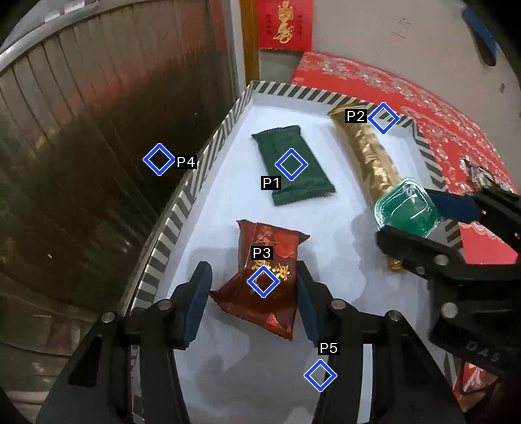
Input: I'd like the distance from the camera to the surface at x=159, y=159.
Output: 34.5 centimetres
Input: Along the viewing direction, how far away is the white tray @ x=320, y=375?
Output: 9.1 centimetres
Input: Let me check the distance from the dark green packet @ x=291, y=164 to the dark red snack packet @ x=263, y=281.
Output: 10.9 centimetres
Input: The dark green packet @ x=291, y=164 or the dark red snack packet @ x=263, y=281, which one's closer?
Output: The dark red snack packet
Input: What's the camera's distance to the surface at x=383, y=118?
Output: 19.5 centimetres
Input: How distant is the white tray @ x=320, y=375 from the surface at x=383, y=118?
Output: 27.7 centimetres
